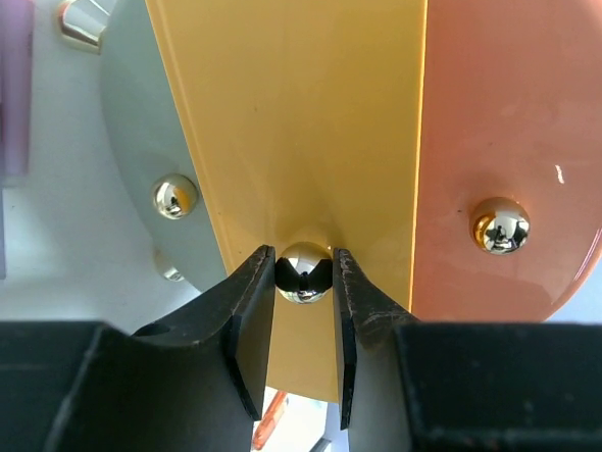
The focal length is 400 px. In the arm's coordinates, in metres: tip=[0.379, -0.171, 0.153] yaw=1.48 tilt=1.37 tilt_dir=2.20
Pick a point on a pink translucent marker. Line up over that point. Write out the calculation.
Pink translucent marker: pixel (18, 13)
Spot straight below the gripper: (304, 256)
Offset right in the image ~ 0.007 m, ignoring height (the point only appears left of the landing spot because of the viewpoint)
Offset up in the image ~ 0.097 m
Image right, in the arm's axes = (cos(yaw), sin(yaw)) = (cos(1.48), sin(1.48)) = (0.091, 0.996)
Image up, in the arm's axes = (-sin(yaw), cos(yaw)) = (-0.996, 0.091)
Move = offset right * image right + offset up * image up = 0.007 * (0.091, 0.996) + 0.097 * (-0.996, 0.091) = (-0.096, 0.016) m
Goal = tip + move = (0.379, -0.171) + (-0.096, 0.016) = (0.283, -0.155) m
Length of the move = sqrt((-0.096)**2 + 0.016**2) = 0.097 m
Lined up before moving (within 0.02 m)? 0.097 >= 0.02, so no
